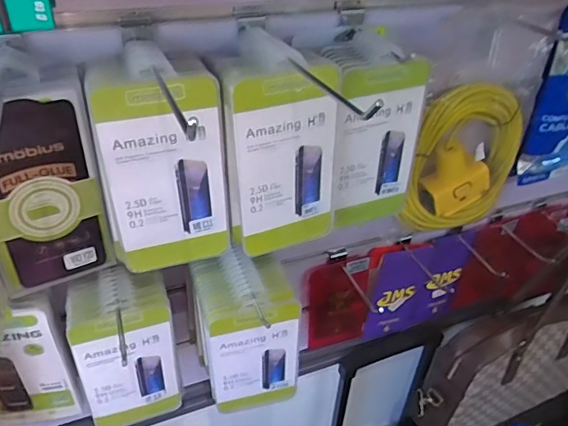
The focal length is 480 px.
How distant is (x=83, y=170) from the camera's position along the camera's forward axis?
14.69 inches

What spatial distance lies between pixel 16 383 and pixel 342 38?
0.454m

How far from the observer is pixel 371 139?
1.412ft

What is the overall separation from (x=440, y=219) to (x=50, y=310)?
0.440 meters

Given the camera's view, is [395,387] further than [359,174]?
Yes

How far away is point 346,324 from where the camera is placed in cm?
68.9

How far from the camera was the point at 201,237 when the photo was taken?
417mm

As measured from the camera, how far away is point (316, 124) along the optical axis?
0.382 meters

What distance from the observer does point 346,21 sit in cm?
42.8

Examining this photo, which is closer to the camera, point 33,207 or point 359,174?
point 33,207

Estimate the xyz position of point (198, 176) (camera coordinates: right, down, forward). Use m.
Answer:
(-0.068, -0.029, 0.381)

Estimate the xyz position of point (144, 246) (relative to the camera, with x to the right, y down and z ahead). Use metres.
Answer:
(-0.116, 0.027, 0.397)

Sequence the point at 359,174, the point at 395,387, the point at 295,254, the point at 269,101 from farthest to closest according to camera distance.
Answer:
the point at 395,387, the point at 295,254, the point at 359,174, the point at 269,101

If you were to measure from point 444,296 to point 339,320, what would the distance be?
193 millimetres

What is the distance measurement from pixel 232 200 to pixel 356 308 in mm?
334

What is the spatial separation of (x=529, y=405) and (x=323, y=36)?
81.1cm

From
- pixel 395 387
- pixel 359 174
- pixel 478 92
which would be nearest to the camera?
pixel 359 174

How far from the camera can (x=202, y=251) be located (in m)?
0.427

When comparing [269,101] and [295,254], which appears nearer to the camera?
[269,101]

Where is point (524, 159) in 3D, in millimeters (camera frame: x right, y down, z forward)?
(298, -67, 596)

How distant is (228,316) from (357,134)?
0.201 metres

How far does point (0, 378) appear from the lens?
1.530ft

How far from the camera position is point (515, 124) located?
1.766 feet
